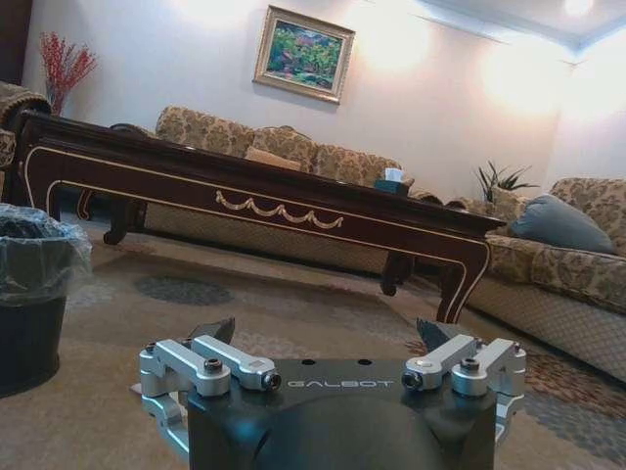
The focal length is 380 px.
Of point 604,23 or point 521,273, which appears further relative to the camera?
point 604,23

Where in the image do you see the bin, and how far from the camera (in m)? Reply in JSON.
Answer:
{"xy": [34, 283], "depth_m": 0.613}

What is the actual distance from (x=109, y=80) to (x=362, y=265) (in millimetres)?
2579

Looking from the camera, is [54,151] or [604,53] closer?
[54,151]

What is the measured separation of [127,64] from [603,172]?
4072 mm

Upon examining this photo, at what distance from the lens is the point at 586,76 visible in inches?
139.91

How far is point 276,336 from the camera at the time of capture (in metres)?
1.155

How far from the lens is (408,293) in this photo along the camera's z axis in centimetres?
240.6

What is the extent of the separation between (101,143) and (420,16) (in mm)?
3291

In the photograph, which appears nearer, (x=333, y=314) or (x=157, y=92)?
(x=333, y=314)

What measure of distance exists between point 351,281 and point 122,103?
2443 millimetres

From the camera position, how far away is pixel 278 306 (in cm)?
147.6

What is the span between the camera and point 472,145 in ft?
11.996

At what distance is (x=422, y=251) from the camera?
1.449m

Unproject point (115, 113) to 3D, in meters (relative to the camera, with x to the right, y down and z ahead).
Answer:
(-1.607, -1.047, 3.198)

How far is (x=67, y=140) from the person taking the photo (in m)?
1.227

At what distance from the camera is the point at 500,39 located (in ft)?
11.793

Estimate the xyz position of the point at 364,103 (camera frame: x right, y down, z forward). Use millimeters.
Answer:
(521, -1225, 3484)
